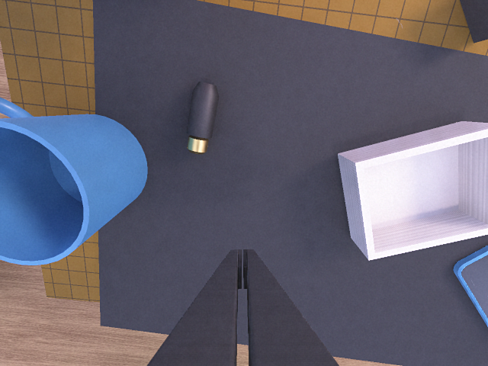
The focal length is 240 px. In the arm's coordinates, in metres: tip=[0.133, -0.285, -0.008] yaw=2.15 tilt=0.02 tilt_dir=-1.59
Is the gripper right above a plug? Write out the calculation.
Plug: pixel (201, 117)
Spot straight below the gripper: (243, 207)
Error right in the image ≈ -0.031 m
Error up in the image ≈ 0.081 m
Image right, in the arm's axes = (cos(yaw), sin(yaw)) = (cos(2.15), sin(2.15)) = (-0.547, 0.837)
Image up, in the arm's axes = (-sin(yaw), cos(yaw)) = (-0.837, -0.547)
Move = error right × image right + error up × image up = -0.031 × (-0.547, 0.837) + 0.081 × (-0.837, -0.547) = (-0.051, -0.070) m
New position = tip + move = (0.133, -0.285) + (-0.051, -0.070) = (0.082, -0.355) m
Length of the move = √((-0.051)² + (-0.070)²) = 0.087 m
Lined up (within 0.02 m)? 0.087 ≥ 0.02, so no
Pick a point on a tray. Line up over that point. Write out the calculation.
Tray: pixel (418, 190)
Spot straight below the gripper: (243, 207)
Error right in the image ≈ 0.151 m
Error up in the image ≈ 0.019 m
Image right, in the arm's axes = (cos(yaw), sin(yaw)) = (cos(2.15), sin(2.15)) = (-0.547, 0.837)
Image up, in the arm's axes = (-sin(yaw), cos(yaw)) = (-0.837, -0.547)
Move = error right × image right + error up × image up = 0.151 × (-0.547, 0.837) + 0.019 × (-0.837, -0.547) = (-0.099, 0.116) m
New position = tip + move = (0.133, -0.285) + (-0.099, 0.116) = (0.034, -0.169) m
Length of the move = √((-0.099)² + 0.116²) = 0.153 m
Lined up before the move (within 0.02 m)? 0.153 ≥ 0.02, so no
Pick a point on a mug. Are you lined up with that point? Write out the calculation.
Mug: pixel (50, 189)
Spot straight below the gripper: (243, 207)
Error right in the image ≈ -0.159 m
Error up in the image ≈ 0.023 m
Image right, in the arm's axes = (cos(yaw), sin(yaw)) = (cos(2.15), sin(2.15)) = (-0.547, 0.837)
Image up, in the arm's axes = (-sin(yaw), cos(yaw)) = (-0.837, -0.547)
Move = error right × image right + error up × image up = -0.159 × (-0.547, 0.837) + 0.023 × (-0.837, -0.547) = (0.068, -0.146) m
New position = tip + move = (0.133, -0.285) + (0.068, -0.146) = (0.201, -0.431) m
Length of the move = √(0.068² + (-0.146)²) = 0.161 m
Lined up (within 0.02 m)? 0.161 ≥ 0.02, so no
